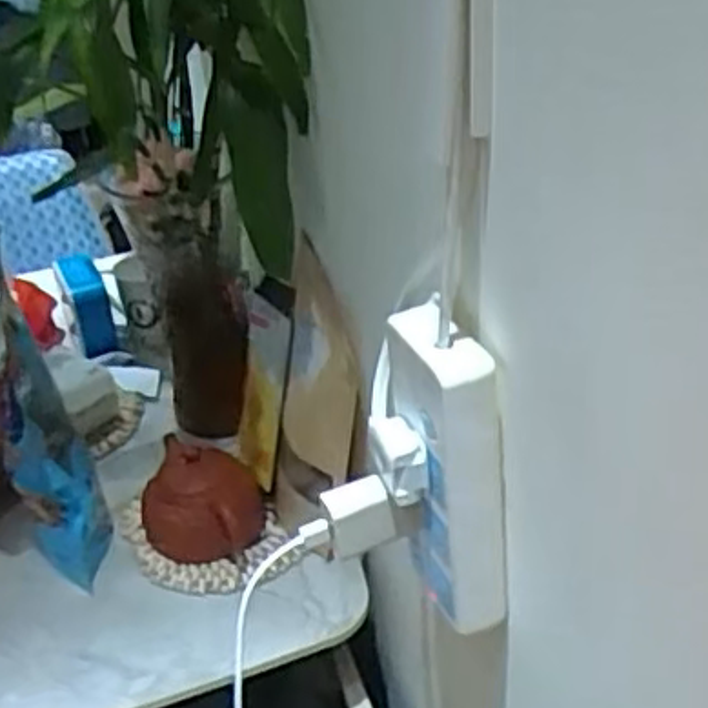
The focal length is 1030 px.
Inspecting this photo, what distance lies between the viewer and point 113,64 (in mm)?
736

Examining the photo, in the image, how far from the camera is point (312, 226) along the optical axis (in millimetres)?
854

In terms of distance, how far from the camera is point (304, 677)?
97.3 centimetres

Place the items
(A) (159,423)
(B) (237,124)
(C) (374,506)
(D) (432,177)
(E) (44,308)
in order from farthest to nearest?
(E) (44,308), (A) (159,423), (B) (237,124), (D) (432,177), (C) (374,506)

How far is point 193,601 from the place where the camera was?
2.947ft

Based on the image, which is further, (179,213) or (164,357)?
(164,357)

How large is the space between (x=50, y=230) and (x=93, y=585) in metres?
0.690

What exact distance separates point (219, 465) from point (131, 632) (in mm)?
173

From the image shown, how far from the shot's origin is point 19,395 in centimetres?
82.5

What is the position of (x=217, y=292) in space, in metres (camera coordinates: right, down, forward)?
(-0.129, -0.058, 0.976)

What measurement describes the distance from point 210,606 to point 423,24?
0.516m

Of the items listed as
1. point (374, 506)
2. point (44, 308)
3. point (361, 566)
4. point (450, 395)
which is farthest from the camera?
point (44, 308)

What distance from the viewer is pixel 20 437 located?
0.829 meters

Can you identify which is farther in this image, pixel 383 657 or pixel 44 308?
pixel 44 308

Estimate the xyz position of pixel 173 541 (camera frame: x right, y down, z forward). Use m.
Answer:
(-0.162, 0.169, 0.923)

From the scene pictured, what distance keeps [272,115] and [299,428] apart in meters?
0.272

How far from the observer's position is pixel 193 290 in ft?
3.216

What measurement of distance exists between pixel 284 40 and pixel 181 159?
0.201m

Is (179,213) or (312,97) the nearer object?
(312,97)

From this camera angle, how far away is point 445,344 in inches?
20.66

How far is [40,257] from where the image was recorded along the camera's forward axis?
146.8cm

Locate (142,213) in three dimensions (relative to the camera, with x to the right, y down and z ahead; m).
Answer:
(-0.191, -0.126, 0.933)

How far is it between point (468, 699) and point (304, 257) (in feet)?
1.287
